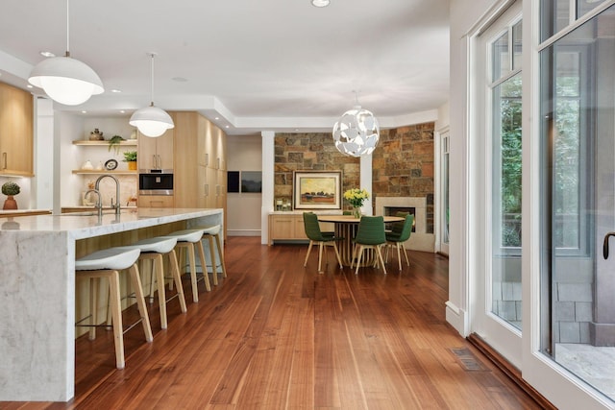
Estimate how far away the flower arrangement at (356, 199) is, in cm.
608.2
